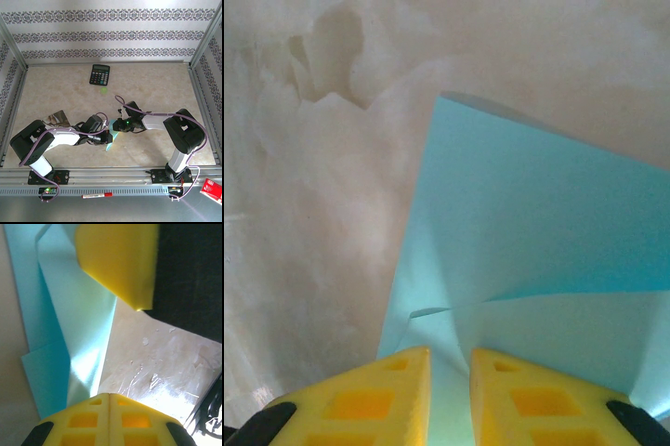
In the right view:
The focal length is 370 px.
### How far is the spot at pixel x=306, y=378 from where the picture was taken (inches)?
6.2 in

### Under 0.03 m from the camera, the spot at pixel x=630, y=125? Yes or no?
no

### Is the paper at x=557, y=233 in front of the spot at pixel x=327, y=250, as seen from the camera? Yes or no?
yes

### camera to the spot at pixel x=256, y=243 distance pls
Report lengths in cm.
16.6 cm

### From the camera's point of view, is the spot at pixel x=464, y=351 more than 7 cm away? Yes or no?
yes

